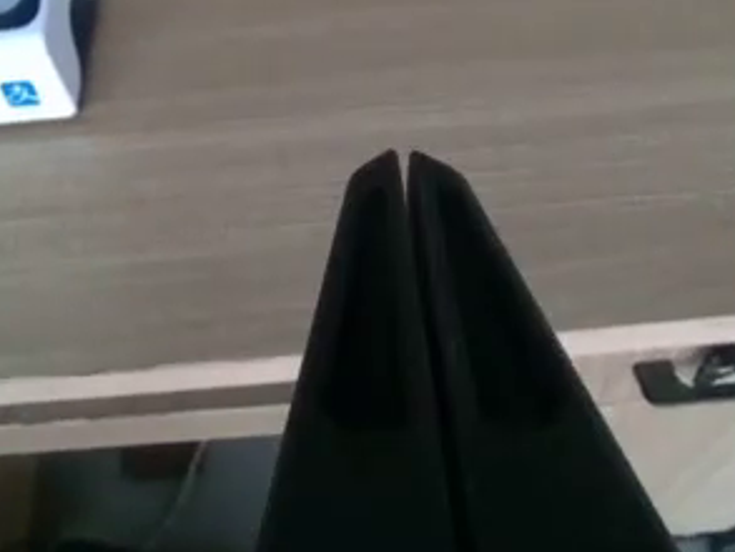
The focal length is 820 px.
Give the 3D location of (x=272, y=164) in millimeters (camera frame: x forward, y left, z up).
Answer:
(433, 51, 60)

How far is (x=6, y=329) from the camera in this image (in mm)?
387

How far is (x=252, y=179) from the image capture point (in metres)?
0.43

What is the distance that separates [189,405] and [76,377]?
0.09 meters

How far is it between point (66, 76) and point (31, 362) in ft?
0.52

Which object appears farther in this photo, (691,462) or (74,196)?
(691,462)

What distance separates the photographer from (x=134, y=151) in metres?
0.44

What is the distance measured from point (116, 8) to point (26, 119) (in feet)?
0.34

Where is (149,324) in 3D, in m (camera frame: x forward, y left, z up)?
(0.387, 0.103, -0.023)

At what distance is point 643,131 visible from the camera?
44.0cm

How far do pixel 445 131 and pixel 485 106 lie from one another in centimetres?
2.8

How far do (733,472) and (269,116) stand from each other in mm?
526

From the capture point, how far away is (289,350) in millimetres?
380

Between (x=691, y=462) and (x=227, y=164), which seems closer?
(x=227, y=164)

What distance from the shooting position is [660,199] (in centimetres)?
41.8

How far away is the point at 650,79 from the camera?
1.501 ft

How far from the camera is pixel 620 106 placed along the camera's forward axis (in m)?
0.45

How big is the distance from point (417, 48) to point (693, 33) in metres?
0.16

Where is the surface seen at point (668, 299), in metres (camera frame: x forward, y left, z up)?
(0.393, -0.141, -0.011)

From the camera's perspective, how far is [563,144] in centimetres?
43.6
